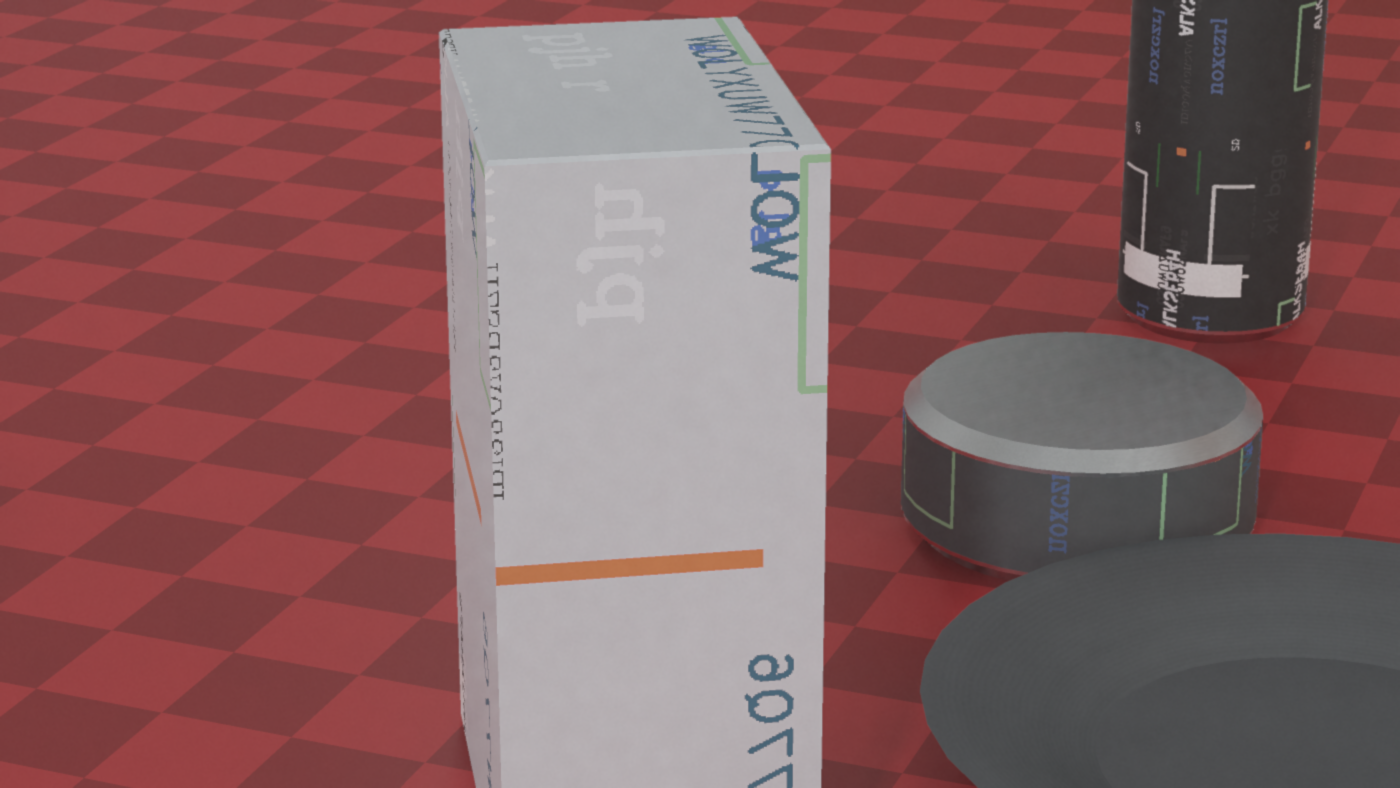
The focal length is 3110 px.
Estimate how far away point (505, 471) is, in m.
0.54
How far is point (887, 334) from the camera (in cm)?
87.3
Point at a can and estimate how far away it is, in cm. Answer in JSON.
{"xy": [1075, 449], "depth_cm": 70.3}
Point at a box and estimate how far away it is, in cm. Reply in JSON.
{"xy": [636, 405], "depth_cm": 54.1}
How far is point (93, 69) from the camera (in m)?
1.13
